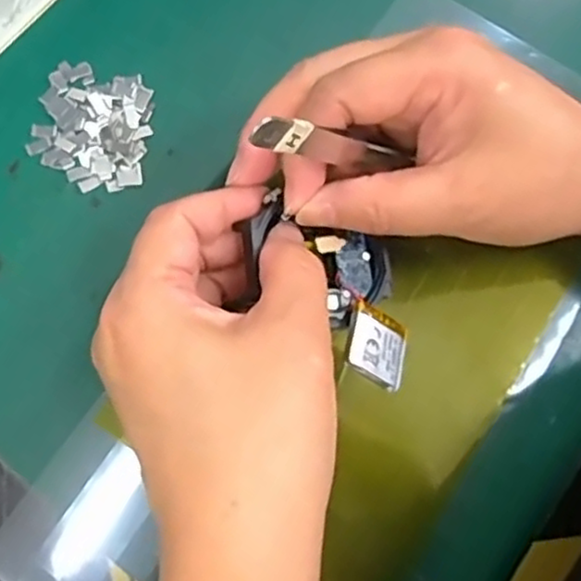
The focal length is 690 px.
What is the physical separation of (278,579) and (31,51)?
0.227 metres

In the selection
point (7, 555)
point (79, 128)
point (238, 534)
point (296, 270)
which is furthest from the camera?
point (79, 128)

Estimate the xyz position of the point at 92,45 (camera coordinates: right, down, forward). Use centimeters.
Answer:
(-8.7, -10.8, 28.6)

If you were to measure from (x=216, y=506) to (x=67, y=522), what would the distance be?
98 mm

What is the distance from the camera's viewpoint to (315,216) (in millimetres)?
233

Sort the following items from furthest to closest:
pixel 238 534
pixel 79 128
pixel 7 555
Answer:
pixel 79 128 → pixel 7 555 → pixel 238 534

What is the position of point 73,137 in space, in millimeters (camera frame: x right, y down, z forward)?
(-89, -63, 273)

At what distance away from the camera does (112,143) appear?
0.903ft

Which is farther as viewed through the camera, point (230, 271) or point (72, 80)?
point (72, 80)

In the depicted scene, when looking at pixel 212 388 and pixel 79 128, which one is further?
pixel 79 128

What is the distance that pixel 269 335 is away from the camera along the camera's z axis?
0.195m

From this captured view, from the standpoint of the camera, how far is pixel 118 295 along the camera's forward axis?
0.198 meters

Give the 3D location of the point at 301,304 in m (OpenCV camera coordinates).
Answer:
(0.003, 0.004, 0.203)

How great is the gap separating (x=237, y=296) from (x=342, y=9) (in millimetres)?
241

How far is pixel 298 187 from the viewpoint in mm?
228

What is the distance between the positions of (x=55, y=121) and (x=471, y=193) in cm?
16.7

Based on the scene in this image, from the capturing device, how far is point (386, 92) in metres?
0.214

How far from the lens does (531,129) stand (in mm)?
220

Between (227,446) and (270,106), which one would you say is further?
(270,106)

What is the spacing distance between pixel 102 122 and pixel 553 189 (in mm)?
169

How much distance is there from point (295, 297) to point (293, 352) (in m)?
0.018

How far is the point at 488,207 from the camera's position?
0.733 feet

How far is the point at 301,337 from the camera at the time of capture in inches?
7.74
